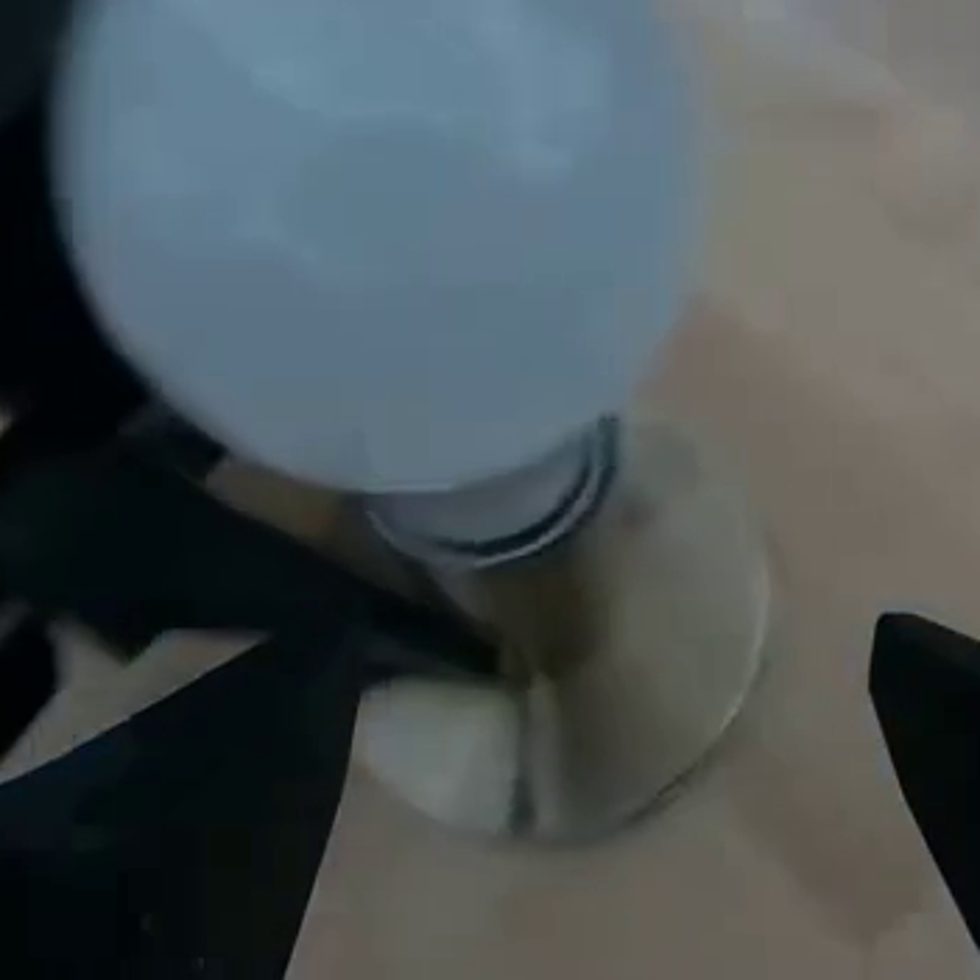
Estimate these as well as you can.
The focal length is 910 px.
left or right the round metal disc located at (x=674, y=632): right
left or right the white lightbulb located at (x=367, y=230): left
the white lightbulb located at (x=367, y=230) up/down offset (gripper frame) (centimeters): up by 5
depth to the round metal disc located at (x=674, y=632) (centimeters): 21
